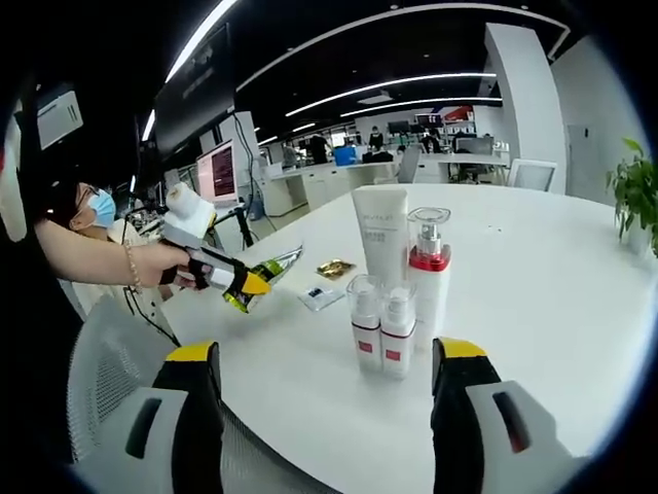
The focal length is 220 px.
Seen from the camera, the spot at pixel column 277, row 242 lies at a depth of 68.5 centimetres.
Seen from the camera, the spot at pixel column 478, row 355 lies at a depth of 7.7 centimetres.
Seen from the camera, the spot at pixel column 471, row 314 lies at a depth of 25.3 centimetres.
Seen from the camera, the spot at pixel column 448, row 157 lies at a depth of 222.5 centimetres.
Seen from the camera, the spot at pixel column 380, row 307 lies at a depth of 17.4 centimetres.
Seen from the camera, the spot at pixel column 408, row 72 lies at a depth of 328.3 centimetres.
